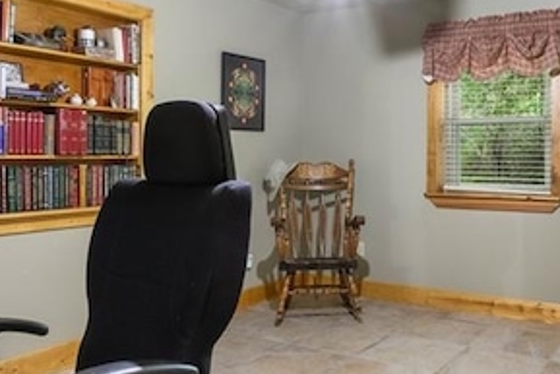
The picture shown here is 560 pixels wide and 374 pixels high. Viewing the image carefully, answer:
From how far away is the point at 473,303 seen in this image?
4180 mm

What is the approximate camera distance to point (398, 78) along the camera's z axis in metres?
4.49

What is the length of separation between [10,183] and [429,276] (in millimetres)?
2848

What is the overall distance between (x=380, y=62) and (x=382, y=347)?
2.25 metres

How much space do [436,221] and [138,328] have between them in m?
3.12

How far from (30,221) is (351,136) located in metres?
2.45

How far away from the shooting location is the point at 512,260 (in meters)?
3.97

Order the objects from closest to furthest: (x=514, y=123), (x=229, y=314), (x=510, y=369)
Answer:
(x=229, y=314) → (x=510, y=369) → (x=514, y=123)

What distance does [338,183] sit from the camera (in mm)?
4412

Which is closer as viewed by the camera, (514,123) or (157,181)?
(157,181)

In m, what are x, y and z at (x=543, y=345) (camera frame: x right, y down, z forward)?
(1.62, 0.98, 3.37)

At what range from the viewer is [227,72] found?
4344mm

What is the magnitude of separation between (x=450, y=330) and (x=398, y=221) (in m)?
1.04

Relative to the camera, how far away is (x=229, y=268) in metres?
1.54

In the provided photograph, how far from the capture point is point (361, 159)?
4750 millimetres

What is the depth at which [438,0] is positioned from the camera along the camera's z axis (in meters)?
4.21

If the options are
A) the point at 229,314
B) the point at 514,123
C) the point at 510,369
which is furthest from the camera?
the point at 514,123

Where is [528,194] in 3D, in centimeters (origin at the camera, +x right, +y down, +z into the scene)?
(178, 6, 388)

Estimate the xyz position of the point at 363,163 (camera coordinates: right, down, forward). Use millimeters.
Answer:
(709, -198, 4742)

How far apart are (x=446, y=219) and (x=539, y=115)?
41.6 inches

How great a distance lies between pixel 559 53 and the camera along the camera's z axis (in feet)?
11.8

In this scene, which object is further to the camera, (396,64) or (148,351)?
(396,64)

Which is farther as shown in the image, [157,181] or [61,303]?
[61,303]
